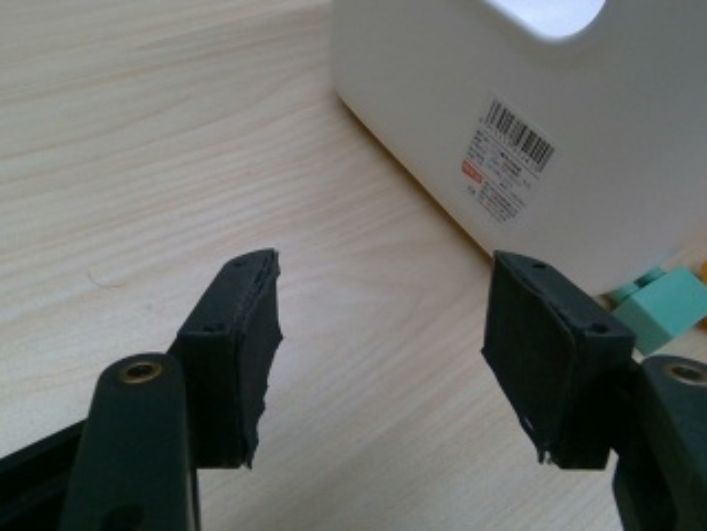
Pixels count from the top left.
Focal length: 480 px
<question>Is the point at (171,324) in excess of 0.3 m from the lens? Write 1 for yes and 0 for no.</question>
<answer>0</answer>
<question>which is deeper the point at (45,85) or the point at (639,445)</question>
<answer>The point at (45,85).</answer>
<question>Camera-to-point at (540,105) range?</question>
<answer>0.131 m.</answer>
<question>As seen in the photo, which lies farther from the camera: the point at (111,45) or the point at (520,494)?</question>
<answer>The point at (111,45).</answer>
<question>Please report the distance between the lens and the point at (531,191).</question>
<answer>0.147 m.</answer>
